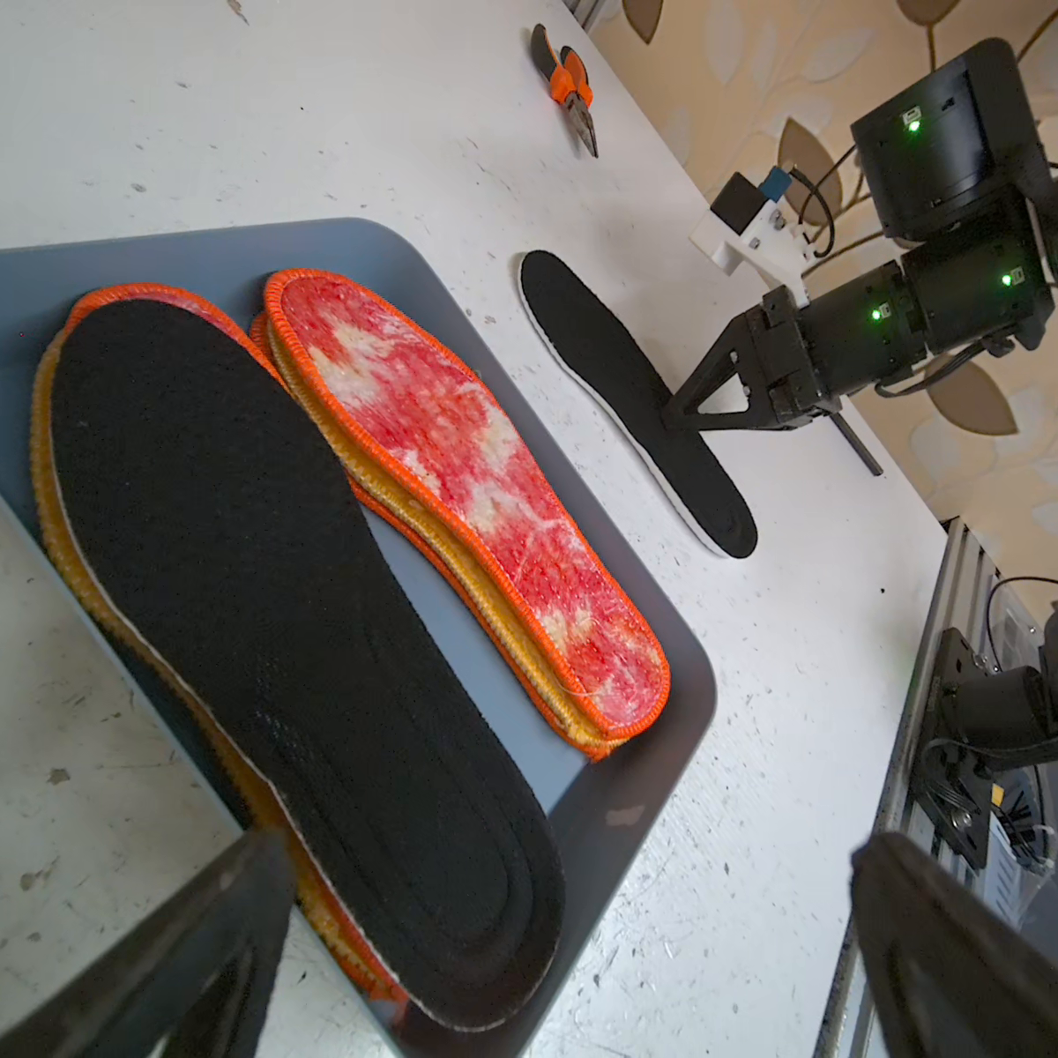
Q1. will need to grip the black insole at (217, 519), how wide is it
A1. 6.6 centimetres

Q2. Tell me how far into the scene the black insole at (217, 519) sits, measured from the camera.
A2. 18.2 centimetres

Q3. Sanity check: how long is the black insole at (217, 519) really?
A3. 23.3 centimetres

